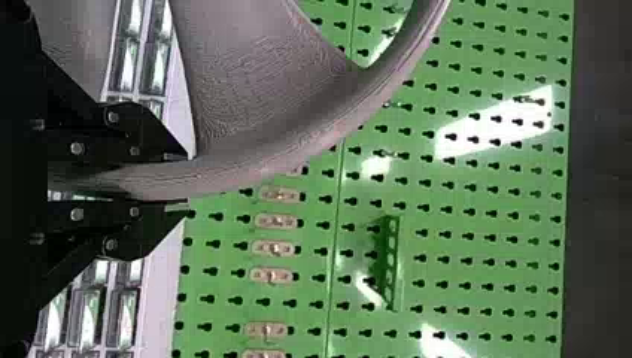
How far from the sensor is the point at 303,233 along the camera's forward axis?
610 mm

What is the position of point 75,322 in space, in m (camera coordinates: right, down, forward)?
(-0.305, 0.178, 0.401)

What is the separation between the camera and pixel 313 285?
0.607 meters

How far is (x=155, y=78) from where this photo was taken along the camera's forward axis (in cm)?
43.9

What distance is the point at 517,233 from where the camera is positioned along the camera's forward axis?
0.664 metres

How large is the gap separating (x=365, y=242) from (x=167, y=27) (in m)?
0.483

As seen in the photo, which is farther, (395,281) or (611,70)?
(611,70)

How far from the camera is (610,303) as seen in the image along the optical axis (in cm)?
76.0

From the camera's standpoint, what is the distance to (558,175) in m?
0.698

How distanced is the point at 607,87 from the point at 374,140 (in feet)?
2.090

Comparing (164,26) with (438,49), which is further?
(438,49)

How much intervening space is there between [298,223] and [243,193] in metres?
0.120

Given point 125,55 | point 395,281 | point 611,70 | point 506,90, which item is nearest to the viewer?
point 125,55

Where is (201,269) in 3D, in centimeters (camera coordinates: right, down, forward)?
(-21.0, 15.8, 58.3)

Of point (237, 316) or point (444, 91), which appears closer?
point (237, 316)

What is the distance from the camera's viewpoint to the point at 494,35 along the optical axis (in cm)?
68.3

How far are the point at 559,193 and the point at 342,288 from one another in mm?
509

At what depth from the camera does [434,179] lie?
25.52 inches

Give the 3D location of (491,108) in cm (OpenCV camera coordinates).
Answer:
(36.5, -15.6, 67.3)

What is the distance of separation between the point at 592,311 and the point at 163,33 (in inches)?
41.41

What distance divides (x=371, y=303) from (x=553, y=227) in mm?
421

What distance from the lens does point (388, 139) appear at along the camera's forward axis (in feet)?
2.103

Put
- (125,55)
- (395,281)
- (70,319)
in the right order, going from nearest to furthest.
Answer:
(70,319), (125,55), (395,281)
